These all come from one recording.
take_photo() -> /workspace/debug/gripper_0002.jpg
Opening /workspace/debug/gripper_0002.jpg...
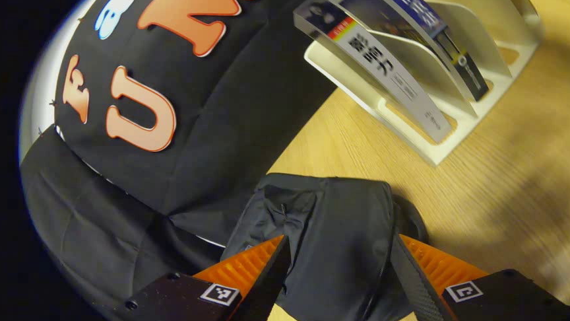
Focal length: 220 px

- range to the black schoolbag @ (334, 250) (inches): 10
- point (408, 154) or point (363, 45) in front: point (363, 45)
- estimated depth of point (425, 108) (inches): 8
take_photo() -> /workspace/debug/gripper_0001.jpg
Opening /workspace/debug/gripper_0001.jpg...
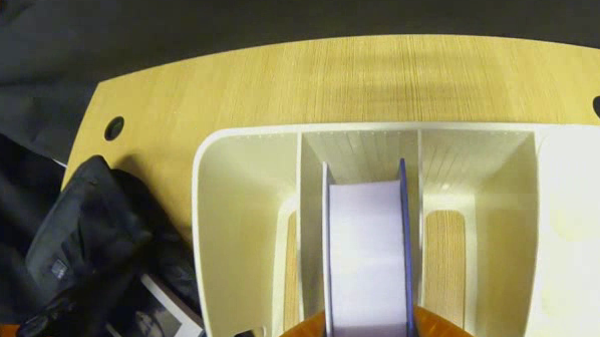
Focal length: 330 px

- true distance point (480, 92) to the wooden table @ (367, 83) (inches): 6
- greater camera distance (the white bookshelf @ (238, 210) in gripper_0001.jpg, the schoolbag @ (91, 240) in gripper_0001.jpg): schoolbag
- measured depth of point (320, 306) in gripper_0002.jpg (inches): 8
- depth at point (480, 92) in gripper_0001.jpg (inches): 14
